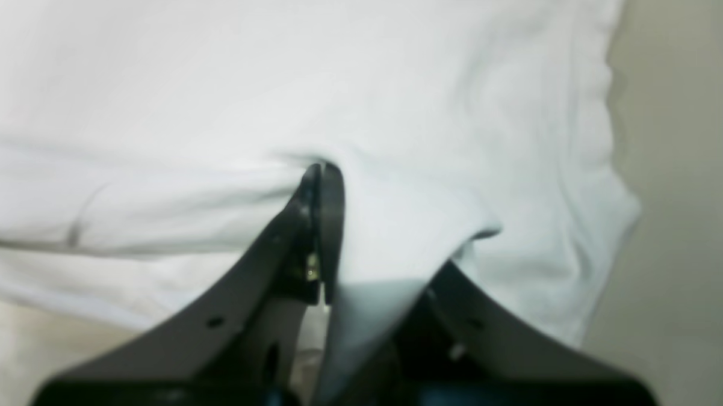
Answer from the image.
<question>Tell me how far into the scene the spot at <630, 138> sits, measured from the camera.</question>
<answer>Roughly 0.185 metres.</answer>
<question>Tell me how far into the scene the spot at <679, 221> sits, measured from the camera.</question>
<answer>Roughly 0.179 metres.</answer>
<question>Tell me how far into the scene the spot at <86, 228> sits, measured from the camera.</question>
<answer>Roughly 0.141 metres.</answer>
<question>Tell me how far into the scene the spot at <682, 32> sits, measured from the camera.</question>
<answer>Roughly 0.198 metres.</answer>
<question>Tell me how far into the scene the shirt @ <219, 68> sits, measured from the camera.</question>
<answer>Roughly 0.166 metres.</answer>
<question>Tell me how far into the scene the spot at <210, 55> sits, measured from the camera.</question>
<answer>Roughly 0.167 metres.</answer>
